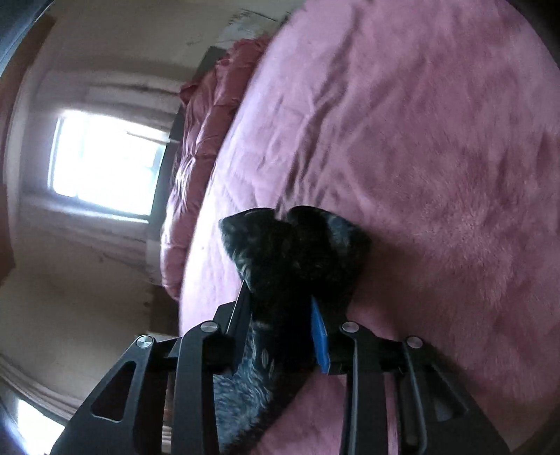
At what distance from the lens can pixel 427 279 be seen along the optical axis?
7.4cm

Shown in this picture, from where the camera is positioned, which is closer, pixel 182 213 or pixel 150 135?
pixel 182 213

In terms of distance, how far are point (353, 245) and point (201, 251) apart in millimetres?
644

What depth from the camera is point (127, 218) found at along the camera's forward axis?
1.848 metres

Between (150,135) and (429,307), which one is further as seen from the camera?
(150,135)

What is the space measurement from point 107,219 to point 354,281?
8.116 feet

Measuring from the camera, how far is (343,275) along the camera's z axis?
11.1 centimetres

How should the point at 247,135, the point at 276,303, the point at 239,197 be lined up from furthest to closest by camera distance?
the point at 247,135 → the point at 239,197 → the point at 276,303

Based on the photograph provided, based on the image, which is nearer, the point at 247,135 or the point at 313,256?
the point at 313,256

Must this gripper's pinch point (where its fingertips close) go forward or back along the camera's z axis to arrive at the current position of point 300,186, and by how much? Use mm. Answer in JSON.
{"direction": "forward", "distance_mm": 52}

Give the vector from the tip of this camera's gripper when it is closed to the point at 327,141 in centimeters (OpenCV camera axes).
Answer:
(3.4, -11.0, 2.7)

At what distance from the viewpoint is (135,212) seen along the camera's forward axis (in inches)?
74.94

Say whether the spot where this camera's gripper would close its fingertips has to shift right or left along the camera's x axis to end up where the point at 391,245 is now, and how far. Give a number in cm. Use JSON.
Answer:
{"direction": "right", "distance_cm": 5.1}

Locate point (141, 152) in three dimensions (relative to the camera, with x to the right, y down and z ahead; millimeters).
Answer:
(-1455, -873, 1813)

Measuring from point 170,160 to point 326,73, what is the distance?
1.978 meters

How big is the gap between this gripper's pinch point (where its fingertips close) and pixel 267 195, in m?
0.140

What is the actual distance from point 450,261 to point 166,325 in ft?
8.464

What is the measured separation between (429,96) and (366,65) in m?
0.076

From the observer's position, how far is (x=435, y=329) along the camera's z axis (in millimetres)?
65

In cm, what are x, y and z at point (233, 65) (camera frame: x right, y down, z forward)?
(-27.1, -96.8, 93.0)

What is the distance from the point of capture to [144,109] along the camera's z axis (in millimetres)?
1502

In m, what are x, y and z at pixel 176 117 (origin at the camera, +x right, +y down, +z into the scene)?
(-0.962, -1.099, 1.629)

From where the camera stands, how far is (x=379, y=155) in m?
0.105

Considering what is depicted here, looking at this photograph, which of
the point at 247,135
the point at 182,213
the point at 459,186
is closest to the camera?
the point at 459,186

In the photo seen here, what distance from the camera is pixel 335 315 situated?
0.089 metres

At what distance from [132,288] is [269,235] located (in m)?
2.776

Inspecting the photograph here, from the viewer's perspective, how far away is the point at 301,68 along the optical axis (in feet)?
0.801
